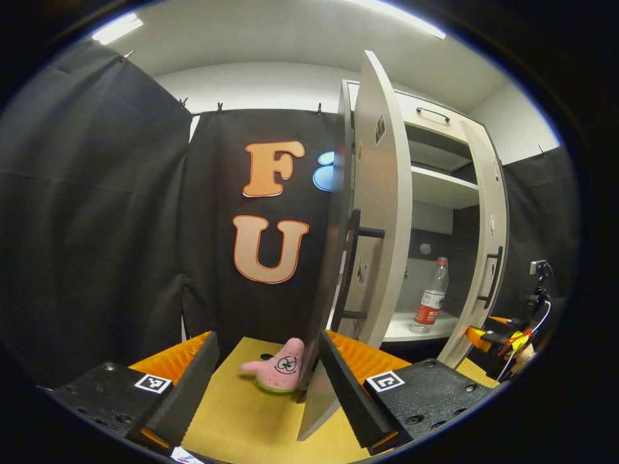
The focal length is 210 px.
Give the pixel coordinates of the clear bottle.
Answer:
[432,301]

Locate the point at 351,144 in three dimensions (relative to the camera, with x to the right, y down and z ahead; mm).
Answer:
(99, -215, 408)

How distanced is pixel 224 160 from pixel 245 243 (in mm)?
439

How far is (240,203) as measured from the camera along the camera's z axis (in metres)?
0.797

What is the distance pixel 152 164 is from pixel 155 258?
1.297 feet

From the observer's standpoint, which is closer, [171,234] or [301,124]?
[171,234]

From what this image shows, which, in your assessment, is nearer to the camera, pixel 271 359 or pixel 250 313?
pixel 271 359

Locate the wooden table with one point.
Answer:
(244,419)

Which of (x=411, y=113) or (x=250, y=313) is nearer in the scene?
(x=411, y=113)

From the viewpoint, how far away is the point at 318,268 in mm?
788

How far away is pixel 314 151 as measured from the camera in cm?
83.2

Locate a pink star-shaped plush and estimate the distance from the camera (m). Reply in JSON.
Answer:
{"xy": [277, 369], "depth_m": 0.440}

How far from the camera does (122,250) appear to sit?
0.424m

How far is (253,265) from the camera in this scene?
0.779 meters

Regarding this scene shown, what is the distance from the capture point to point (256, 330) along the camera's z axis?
77.2 cm

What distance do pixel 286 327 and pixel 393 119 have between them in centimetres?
85.7

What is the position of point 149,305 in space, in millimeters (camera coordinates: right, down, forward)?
(-544, 301, 514)

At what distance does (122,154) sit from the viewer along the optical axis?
1.336 feet

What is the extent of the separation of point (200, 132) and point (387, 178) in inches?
39.09

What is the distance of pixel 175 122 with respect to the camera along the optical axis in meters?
0.670
